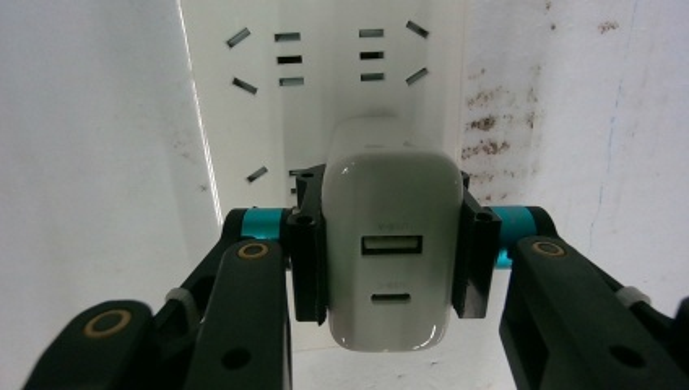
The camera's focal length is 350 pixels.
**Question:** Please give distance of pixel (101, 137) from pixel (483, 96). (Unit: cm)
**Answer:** 15.3

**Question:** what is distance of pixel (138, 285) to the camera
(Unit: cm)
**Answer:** 15.9

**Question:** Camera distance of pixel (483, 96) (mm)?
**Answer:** 145

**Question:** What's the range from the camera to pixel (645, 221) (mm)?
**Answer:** 175

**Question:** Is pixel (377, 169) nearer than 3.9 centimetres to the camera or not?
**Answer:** no

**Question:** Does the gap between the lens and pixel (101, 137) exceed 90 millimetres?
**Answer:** yes

